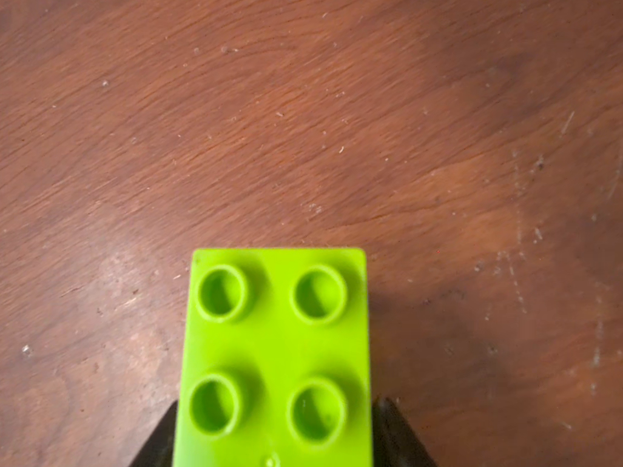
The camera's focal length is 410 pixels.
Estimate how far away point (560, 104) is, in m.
0.132
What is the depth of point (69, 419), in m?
0.134
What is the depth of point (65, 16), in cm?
19.0
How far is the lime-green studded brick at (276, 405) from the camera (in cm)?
6.9
